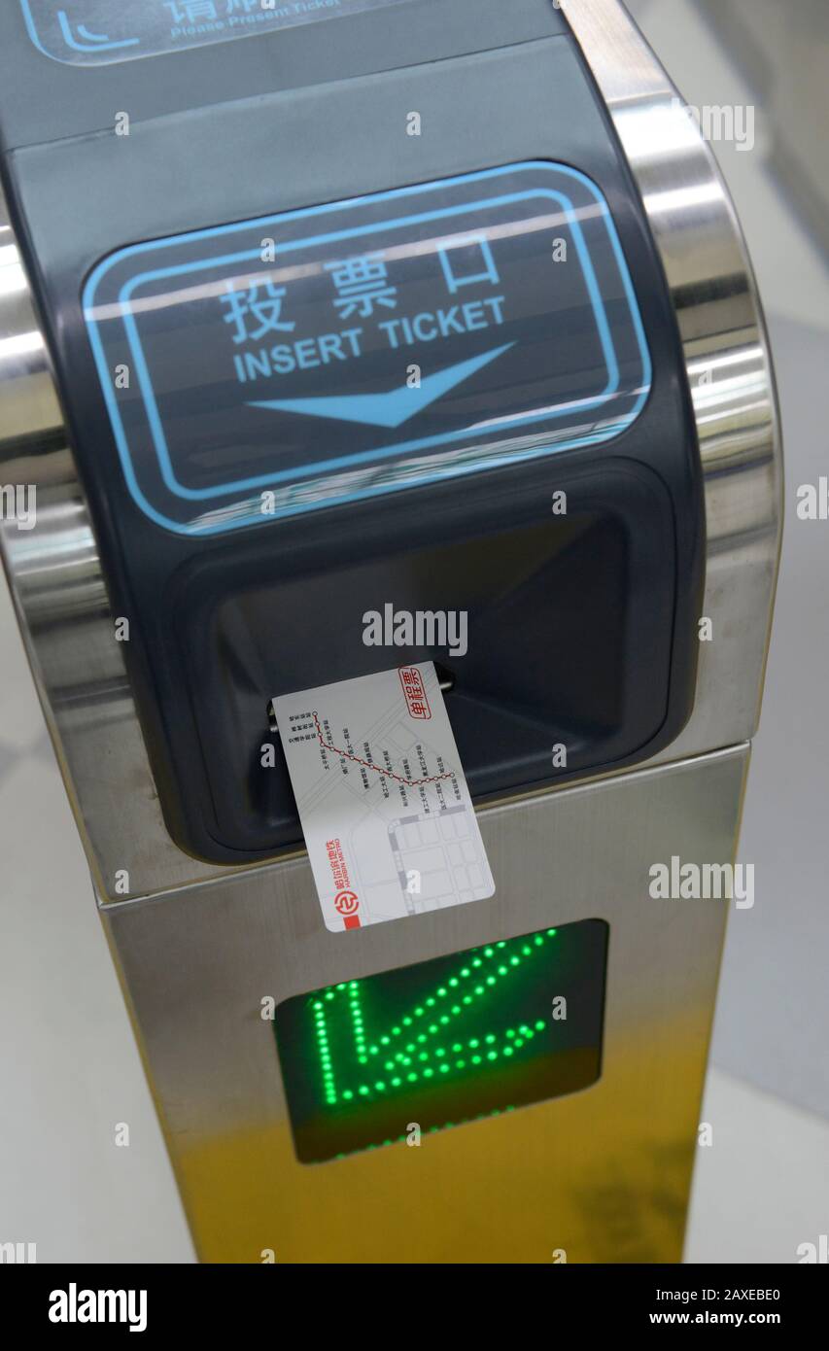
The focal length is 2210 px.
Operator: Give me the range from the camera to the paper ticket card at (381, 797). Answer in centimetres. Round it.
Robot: 71 cm.
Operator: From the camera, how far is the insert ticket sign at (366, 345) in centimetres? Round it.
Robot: 66 cm.
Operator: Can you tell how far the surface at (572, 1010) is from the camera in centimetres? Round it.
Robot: 83 cm.
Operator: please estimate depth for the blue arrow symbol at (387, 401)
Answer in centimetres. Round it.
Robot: 66 cm.
